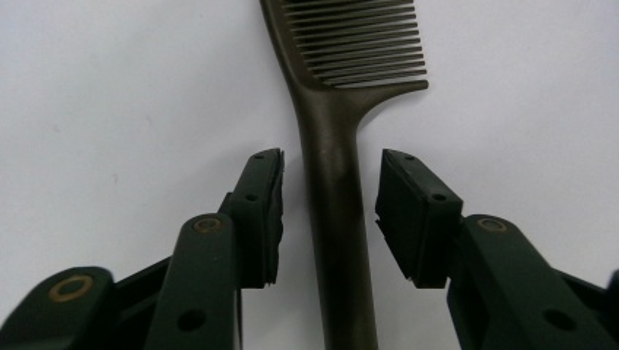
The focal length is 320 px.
Input: Distance, the spot at pixel (94, 61) to the dark plastic comb at (336, 190)? Report lengths in cm.
Output: 10.4 cm
Input: Distance, the spot at pixel (326, 45) to the spot at pixel (552, 101)? Report lengths in cm.
Output: 8.1 cm
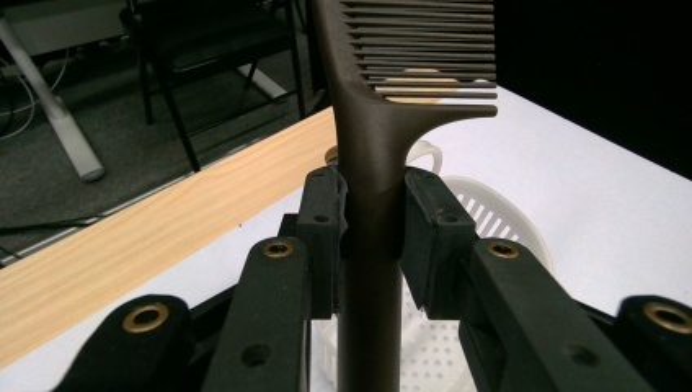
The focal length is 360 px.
Input: Distance, the dark comb at (371, 154) to the spot at pixel (150, 183)? Report lengths in cm.
Output: 128.5 cm
Input: Distance, the spot at pixel (103, 121) to the spot at pixel (41, 124)? Report lengths in cm.
Output: 21.3 cm
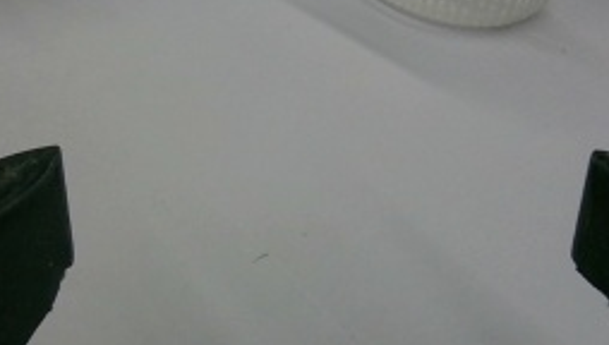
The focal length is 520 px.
Input: Distance, the spot at pixel (351, 322) to the spot at pixel (459, 300)? Report lengths in cm.
Output: 3.8 cm
Input: Distance, the spot at pixel (245, 123) to the spot at pixel (212, 22)? Report lengths in cm.
Output: 9.5 cm
